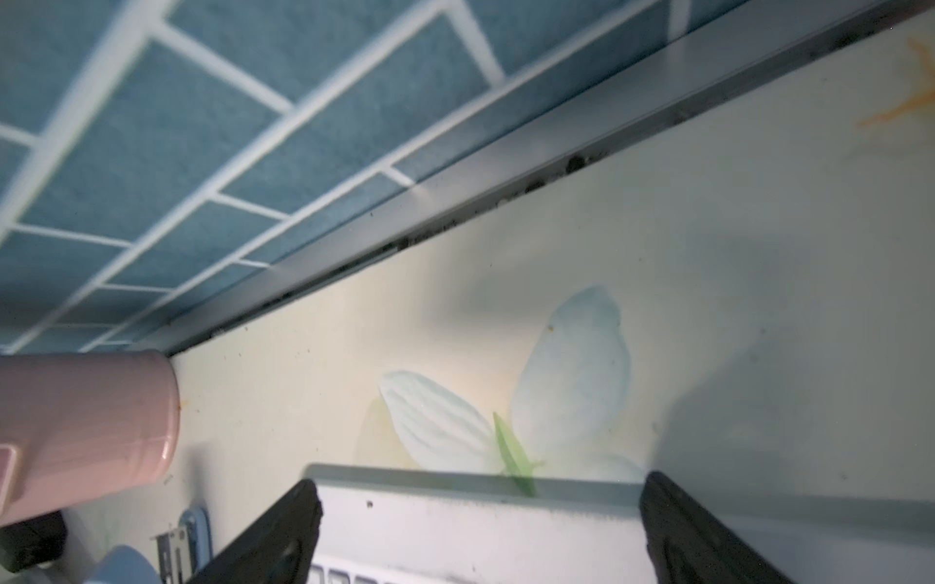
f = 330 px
In which lateral direction, left or right, does the pink pen cup seen at (x=89, y=410) sit relative to the gripper?
A: left B: right
=> A
How much more must the gripper move forward for its fingers to be level with the pink pen cup seen at (x=89, y=410)?
A: 0.083 m B: 0.146 m
=> A
